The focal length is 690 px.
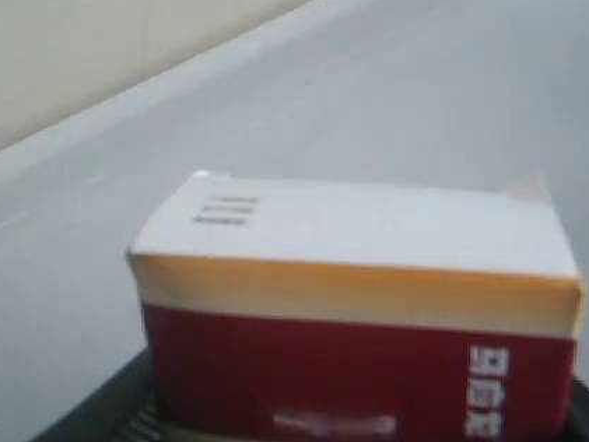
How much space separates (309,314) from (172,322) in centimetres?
1.8

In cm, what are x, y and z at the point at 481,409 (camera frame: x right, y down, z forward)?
(2.4, 2.4, 8.6)

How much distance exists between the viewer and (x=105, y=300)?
19.1 cm

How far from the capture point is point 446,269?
79mm

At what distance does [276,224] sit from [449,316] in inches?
1.01

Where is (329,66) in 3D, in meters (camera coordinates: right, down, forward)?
(0.010, -0.043, 0.189)

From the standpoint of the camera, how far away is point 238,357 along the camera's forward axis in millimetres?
89

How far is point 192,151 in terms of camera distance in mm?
190

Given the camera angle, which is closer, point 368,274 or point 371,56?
point 368,274

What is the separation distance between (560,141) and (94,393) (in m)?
0.15

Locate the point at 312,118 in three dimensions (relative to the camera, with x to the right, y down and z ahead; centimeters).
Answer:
(0.5, -2.9, 19.0)

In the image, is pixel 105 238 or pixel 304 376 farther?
pixel 105 238

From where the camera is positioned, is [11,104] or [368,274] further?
[11,104]

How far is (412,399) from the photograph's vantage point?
0.09 meters

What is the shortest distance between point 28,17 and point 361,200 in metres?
0.13

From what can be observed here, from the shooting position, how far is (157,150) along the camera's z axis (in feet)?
0.62

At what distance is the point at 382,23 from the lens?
188 mm

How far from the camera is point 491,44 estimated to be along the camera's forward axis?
0.625ft

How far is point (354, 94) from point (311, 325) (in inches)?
4.59

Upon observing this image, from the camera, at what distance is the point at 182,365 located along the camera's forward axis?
0.299 feet

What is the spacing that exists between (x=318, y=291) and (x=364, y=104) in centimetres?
11.6
